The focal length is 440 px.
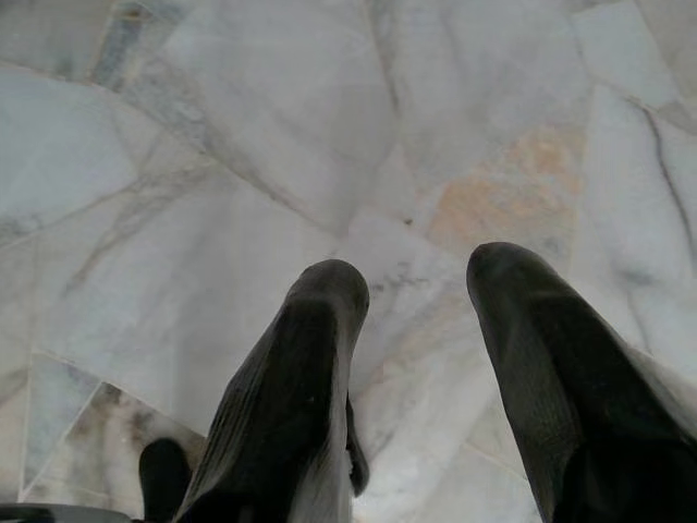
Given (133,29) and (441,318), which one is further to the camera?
(133,29)

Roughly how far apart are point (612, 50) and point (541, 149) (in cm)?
23.9

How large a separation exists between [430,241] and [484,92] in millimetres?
272

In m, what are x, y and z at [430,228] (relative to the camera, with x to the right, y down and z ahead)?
(0.125, -0.050, 0.685)

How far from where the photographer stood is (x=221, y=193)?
27.65 inches

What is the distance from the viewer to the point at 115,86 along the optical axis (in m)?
0.742

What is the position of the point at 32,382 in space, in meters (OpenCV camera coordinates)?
(-0.487, 0.187, 0.664)

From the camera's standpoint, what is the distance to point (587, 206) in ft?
2.265

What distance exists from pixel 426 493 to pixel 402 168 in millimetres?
491

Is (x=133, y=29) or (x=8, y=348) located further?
(x=133, y=29)

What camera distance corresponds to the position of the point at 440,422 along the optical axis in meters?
0.646

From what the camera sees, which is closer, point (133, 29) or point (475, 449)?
point (475, 449)

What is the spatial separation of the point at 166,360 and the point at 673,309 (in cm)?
77.8

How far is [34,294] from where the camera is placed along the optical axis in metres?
0.684

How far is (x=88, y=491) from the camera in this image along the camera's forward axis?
639 mm

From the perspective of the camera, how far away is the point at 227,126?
0.721m

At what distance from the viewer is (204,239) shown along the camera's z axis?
2.266 ft

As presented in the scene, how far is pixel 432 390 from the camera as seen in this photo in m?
0.652

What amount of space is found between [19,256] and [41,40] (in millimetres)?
399

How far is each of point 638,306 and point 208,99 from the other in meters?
0.763

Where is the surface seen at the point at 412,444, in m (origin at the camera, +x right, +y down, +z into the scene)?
(0.090, 0.271, 0.645)
